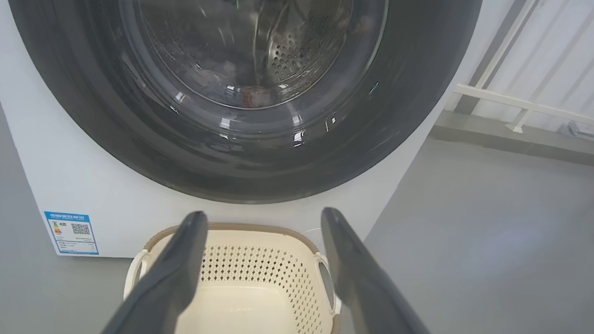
Operator: i need the depth for the drum at pixel (290, 54)
Report lengths in millimeters. A rough figure will do. Digits only.
Robot: 373
Operator: If I drew a straight line from the point at (561, 99) to the drum at pixel (290, 54), how long would it be (millimeters)? A rough figure will do. Digits only.
Robot: 1631
Operator: Given 230mm, is the point at (283, 118) nearer the camera than that? (Y/N)
Robot: N
Operator: How far off is the point at (392, 131) from whoever took this picture (millimeters)? A rough figure will do. Digits only.
Robot: 385
Operator: Of the two, the point at (19, 59) and the point at (593, 206), which is closest to the camera?
Robot: point at (19, 59)
Operator: Please tell me the depth of the point at (561, 99) as seen from the camera. Report lengths in millimeters. A rough figure will do. Digits only.
Robot: 1424
Operator: Compute the depth difference, the point at (518, 139) minus the point at (507, 34). Report lengths in millimeters. A rough figure will do. Digits only.
Robot: 187
